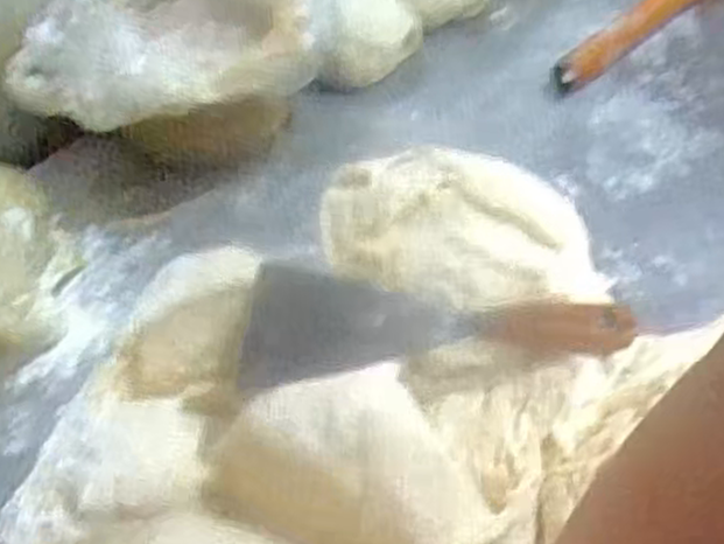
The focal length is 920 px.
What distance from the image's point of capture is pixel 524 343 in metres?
0.511

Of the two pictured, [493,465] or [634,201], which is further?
[634,201]

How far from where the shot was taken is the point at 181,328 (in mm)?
548

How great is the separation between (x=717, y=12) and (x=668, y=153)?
0.195 m

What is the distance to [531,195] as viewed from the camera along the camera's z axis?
2.154 feet

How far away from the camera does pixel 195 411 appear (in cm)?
52.6

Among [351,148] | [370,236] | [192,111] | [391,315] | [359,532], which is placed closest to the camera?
[359,532]

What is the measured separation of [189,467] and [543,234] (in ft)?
0.918

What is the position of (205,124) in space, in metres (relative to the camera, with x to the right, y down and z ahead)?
(-0.115, -0.109, 0.679)

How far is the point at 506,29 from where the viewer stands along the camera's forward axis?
85.5 centimetres

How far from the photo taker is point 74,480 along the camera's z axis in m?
0.471

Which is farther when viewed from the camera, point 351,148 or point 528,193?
point 351,148

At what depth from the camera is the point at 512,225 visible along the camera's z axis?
608 millimetres

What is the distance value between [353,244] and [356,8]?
0.251m

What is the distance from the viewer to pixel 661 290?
2.044 ft

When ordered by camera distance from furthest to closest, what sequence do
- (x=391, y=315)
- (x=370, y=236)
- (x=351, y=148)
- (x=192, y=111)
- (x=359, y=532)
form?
1. (x=351, y=148)
2. (x=192, y=111)
3. (x=370, y=236)
4. (x=391, y=315)
5. (x=359, y=532)

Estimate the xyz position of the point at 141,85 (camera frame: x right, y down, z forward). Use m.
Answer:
(-0.155, -0.131, 0.648)

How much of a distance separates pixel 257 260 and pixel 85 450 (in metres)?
0.149

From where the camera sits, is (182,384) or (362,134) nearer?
(182,384)

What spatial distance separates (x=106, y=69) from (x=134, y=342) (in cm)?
20.7

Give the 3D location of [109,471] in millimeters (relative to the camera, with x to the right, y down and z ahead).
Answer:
(-130, 102, 473)

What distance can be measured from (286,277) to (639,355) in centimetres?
21.5

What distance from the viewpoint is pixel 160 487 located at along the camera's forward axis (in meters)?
0.479
